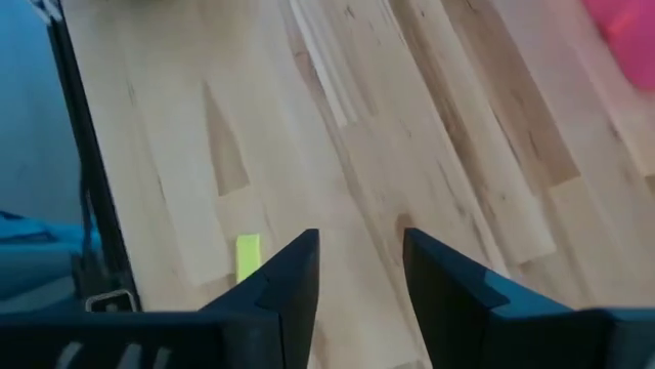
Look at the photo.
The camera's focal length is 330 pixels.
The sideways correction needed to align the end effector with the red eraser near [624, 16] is 25 cm to the right.
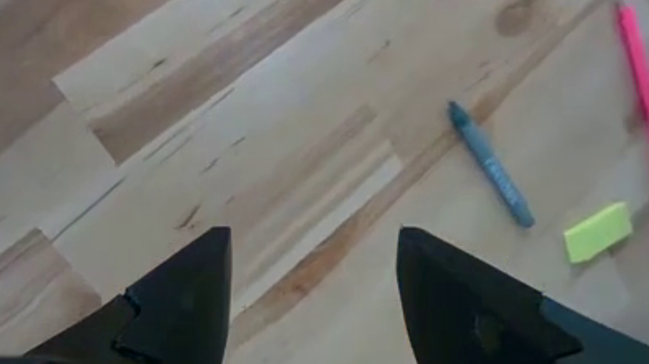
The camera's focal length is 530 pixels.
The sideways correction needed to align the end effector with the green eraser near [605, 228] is 19 cm to the right.
